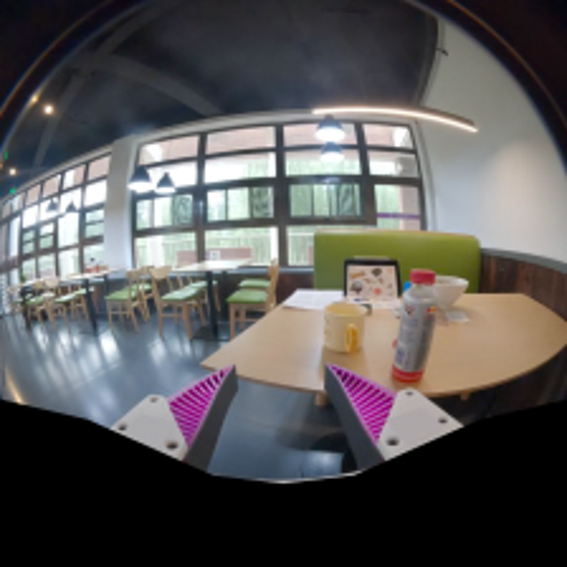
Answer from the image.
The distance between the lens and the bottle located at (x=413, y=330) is 0.3 m.
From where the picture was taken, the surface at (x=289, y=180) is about 2.9 m away.
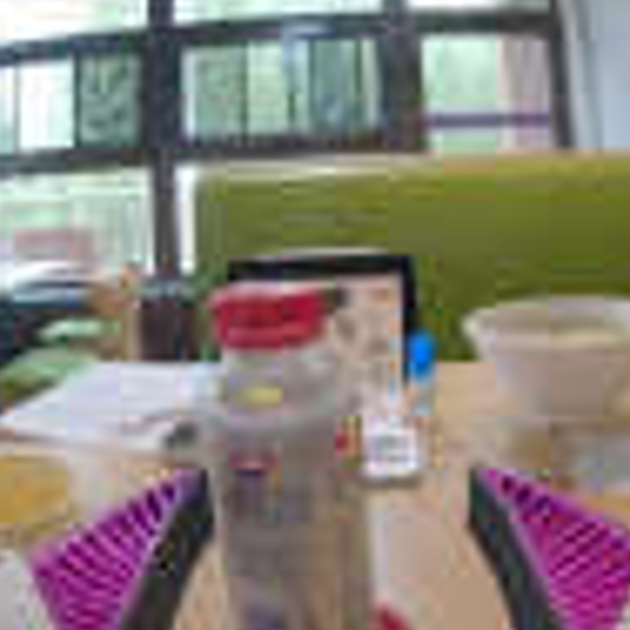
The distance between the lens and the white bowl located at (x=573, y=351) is 0.4 m.
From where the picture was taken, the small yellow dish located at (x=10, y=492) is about 0.3 m away.
